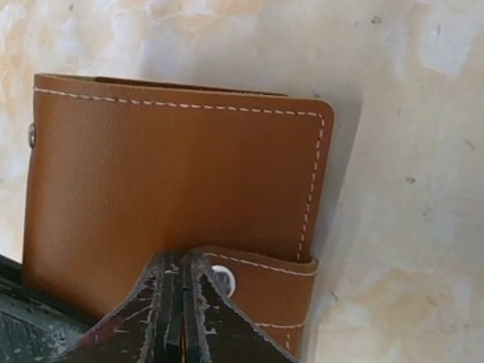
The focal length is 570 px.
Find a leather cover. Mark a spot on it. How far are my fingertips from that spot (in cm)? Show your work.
Where the fingertips would meet: pixel (181, 265), depth ≈ 14.9 cm
Leather cover: pixel (178, 168), depth ≈ 14.5 cm
Ahead = object depth − fingertip depth = 14.5 − 14.9 = -0.4 cm
Right of the fingertips ≈ -0.1 cm
Down from the fingertips ≈ -2.5 cm
Distance = √(ahead² + right² + down²) = √((-0.4)² + (-0.1)² + (-2.5)²) = 2.5 cm
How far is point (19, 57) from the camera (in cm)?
25.5
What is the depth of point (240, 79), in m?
0.180
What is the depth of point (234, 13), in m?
0.180
